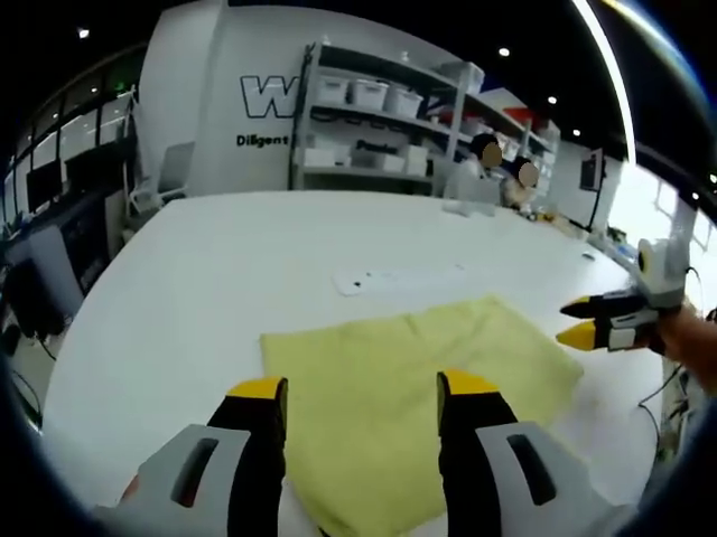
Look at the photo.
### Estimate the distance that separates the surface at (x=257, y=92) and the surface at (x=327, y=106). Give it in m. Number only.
0.879

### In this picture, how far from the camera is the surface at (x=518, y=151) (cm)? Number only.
252.4

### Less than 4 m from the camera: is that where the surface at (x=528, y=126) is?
yes

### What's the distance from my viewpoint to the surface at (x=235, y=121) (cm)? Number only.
172.9

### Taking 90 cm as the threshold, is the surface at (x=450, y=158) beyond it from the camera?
yes

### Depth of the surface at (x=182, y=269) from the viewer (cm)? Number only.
31.2

